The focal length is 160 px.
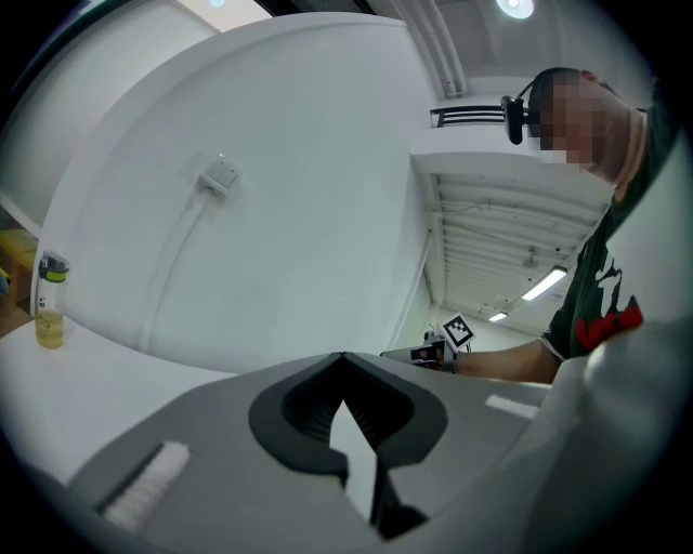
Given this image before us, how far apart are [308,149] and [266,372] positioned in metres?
0.671

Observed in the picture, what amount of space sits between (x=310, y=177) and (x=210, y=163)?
336 mm

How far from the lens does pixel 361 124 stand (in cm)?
65.3

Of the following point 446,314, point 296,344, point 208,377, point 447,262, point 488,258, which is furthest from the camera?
point 446,314

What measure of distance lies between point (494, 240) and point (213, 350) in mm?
2906

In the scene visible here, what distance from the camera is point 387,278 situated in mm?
1255

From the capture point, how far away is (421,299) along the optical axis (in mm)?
3411

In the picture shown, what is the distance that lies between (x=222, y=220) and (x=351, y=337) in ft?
3.100

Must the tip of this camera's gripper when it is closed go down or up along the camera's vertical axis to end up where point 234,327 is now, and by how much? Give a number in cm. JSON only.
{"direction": "down", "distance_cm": 11.1}

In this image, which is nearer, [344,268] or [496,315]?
[344,268]

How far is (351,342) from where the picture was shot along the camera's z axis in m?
1.054

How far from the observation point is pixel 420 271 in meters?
1.887

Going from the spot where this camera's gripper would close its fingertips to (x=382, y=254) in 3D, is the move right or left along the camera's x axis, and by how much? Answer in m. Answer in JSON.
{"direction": "right", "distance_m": 0.248}

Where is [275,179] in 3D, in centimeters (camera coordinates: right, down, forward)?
(-22.2, -30.8, 45.0)

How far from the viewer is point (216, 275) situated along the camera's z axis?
387mm

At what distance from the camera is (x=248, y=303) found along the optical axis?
0.478 m

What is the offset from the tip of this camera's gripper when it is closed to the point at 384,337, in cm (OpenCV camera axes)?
(38.8, 56.7, 146.3)

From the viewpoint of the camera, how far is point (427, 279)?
11.309 ft

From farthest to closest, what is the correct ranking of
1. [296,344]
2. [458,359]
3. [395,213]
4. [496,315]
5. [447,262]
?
[496,315] → [447,262] → [395,213] → [296,344] → [458,359]

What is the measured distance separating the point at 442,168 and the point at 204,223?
156.5cm

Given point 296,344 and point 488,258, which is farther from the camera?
point 488,258

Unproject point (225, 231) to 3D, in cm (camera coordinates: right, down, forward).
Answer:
(-33.1, -12.5, 38.3)

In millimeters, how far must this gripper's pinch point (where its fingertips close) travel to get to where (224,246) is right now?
465

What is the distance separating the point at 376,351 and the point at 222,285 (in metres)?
1.431

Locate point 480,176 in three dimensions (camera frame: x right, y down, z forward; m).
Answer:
(1.302, -0.964, 1.171)

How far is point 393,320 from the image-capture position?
165.5 centimetres

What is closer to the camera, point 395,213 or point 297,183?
point 297,183
